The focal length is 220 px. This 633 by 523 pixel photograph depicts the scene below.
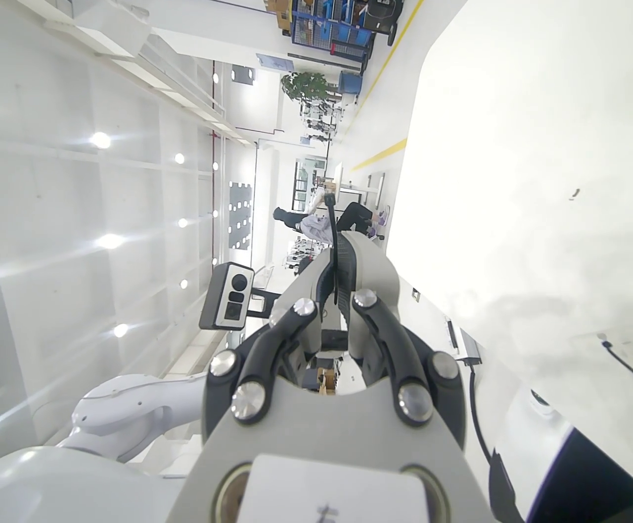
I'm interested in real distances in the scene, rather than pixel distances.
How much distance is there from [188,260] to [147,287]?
1250 millimetres

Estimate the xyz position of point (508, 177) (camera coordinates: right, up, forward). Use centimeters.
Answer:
(23.6, 9.2, 30.0)

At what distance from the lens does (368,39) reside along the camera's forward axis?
3884 millimetres

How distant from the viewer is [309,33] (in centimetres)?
394.5

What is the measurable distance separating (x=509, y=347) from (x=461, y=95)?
1.436ft

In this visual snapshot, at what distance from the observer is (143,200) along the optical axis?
439.7 centimetres

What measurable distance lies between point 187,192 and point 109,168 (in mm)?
1845

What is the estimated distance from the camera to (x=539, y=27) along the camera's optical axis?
0.916ft

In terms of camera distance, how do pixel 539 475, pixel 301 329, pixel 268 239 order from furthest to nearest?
1. pixel 268 239
2. pixel 539 475
3. pixel 301 329

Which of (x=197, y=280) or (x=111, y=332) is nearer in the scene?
(x=111, y=332)

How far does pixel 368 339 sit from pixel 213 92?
317.17 inches

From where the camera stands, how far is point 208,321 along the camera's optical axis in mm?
209

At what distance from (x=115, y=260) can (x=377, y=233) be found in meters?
4.56

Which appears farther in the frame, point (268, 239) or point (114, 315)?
point (268, 239)

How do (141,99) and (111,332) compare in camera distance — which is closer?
(111,332)

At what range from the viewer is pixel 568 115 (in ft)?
0.77

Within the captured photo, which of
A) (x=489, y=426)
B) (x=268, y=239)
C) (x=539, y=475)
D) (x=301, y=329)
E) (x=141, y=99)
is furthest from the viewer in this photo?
(x=268, y=239)

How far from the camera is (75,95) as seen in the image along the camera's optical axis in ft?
10.52

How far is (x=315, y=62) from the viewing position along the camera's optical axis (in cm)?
430.0

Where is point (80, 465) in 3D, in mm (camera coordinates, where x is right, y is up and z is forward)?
(-317, -275, 268)

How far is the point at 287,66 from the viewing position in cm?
453.4

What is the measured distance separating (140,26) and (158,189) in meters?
2.69

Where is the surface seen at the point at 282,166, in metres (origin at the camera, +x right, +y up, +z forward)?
(-1.685, 2.493, 7.013)
